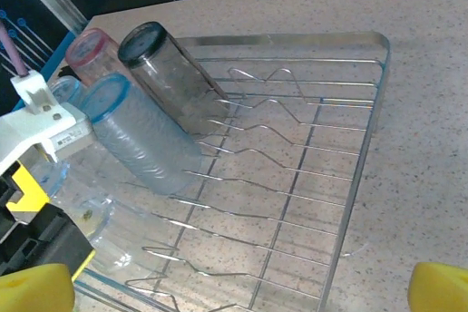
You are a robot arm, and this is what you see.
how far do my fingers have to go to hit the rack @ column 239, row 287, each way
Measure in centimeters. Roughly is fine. right: 0 cm, down: 22 cm, forward: 20 cm
